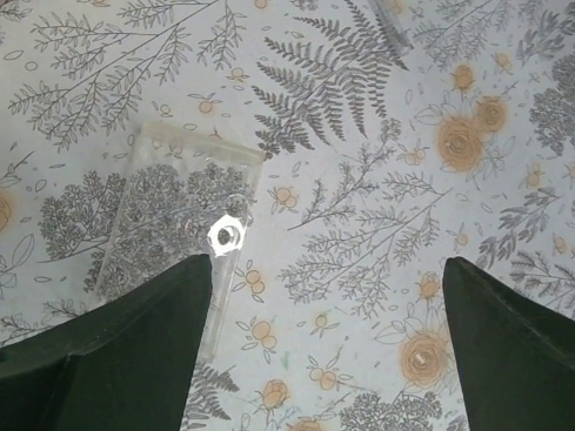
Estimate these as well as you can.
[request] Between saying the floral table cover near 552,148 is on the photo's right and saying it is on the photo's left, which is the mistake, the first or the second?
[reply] the second
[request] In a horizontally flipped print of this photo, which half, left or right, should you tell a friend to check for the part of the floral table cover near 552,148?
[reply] left
